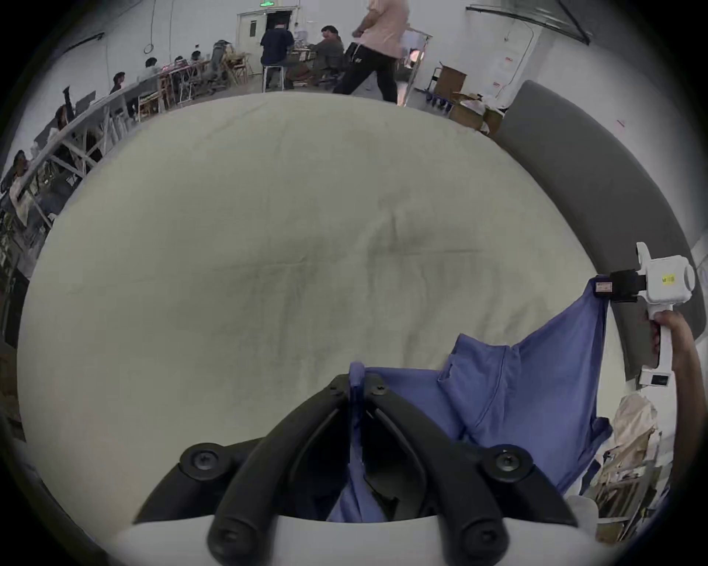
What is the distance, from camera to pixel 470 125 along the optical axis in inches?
117.02

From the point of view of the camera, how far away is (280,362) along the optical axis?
181mm

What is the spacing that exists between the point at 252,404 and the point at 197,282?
147 millimetres

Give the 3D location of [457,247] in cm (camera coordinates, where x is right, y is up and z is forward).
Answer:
(16.3, 5.7, 30.3)

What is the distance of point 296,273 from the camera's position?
229 millimetres

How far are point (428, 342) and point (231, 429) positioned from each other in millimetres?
221

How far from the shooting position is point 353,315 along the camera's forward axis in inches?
8.60

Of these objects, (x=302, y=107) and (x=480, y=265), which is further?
(x=302, y=107)

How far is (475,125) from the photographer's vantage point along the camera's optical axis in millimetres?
2923

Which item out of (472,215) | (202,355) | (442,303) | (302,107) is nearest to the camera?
(202,355)

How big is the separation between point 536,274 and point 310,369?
45.6cm

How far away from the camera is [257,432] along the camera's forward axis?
14.5 centimetres

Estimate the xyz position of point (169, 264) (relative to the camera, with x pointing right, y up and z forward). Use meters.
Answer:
(-0.236, 0.024, 0.199)

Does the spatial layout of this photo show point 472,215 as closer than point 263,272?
No

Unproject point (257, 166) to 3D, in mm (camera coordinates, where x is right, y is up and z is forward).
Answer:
(-174, 212, 315)

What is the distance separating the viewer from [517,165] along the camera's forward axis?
752 mm

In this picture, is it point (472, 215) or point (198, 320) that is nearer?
point (198, 320)

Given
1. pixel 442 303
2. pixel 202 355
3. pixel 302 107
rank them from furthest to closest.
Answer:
pixel 302 107
pixel 442 303
pixel 202 355

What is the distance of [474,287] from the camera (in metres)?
0.271

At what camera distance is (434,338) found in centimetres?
22.3

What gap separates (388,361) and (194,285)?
0.756 ft

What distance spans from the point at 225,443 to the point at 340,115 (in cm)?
77.6

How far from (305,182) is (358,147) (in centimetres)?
19.0
